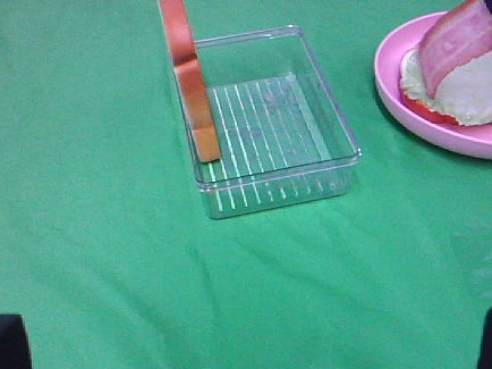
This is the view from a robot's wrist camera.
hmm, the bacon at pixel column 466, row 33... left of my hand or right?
Right!
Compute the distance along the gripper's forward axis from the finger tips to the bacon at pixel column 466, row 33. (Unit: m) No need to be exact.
About 0.37m, forward only.
